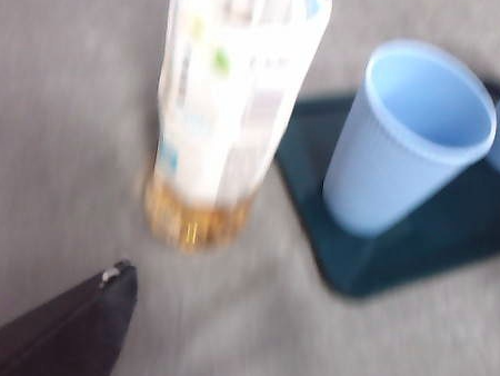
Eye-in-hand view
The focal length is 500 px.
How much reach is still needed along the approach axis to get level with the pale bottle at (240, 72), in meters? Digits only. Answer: 0.094
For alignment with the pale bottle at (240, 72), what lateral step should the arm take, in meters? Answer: 0.035 to the left
